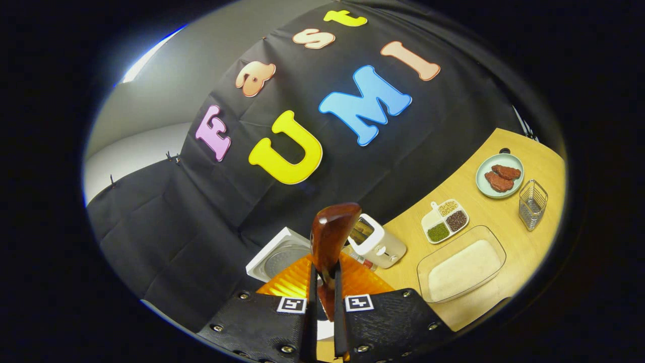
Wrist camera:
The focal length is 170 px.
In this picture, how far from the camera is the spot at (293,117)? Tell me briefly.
The depth is 62.2 cm.
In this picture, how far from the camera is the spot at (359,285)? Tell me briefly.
The depth is 8.4 cm.
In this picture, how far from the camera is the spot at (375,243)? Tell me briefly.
The depth is 43.7 cm.
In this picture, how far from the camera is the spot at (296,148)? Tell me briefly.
The depth is 67.6 cm.
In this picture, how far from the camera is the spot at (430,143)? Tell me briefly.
The depth is 59.1 cm.
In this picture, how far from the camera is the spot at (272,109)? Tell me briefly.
The depth is 62.2 cm.
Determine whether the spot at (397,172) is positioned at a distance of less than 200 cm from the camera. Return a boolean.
true
